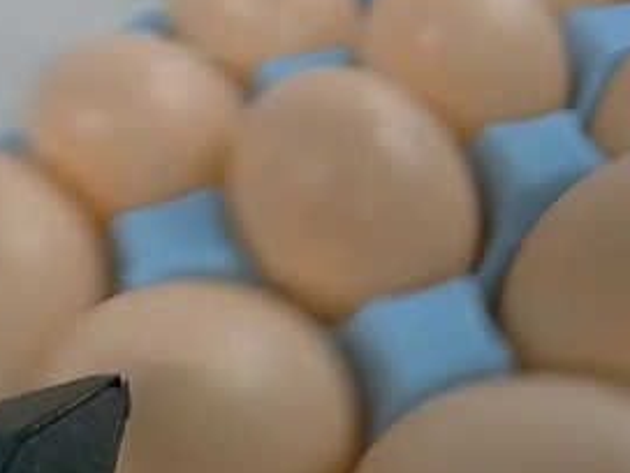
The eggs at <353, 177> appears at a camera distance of 14.4 centimetres.
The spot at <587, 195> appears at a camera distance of 13.9 centimetres.
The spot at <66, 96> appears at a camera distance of 16.3 centimetres.
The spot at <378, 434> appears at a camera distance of 12.5 centimetres.
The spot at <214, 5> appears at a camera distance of 20.2 centimetres.
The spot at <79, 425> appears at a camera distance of 8.8 centimetres.
